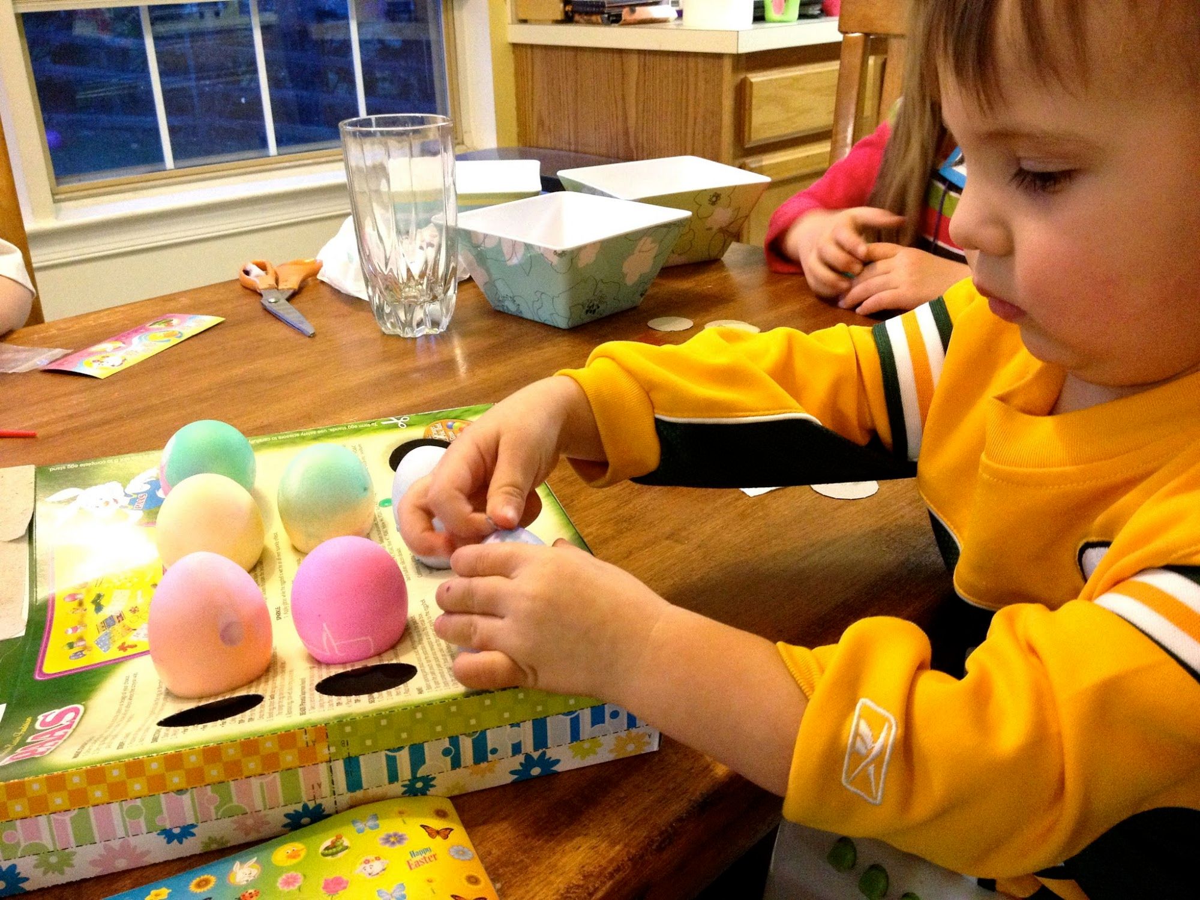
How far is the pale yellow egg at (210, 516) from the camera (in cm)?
52.2
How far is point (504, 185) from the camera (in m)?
1.193
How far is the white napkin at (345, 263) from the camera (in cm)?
107.2
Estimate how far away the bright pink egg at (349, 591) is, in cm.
45.3
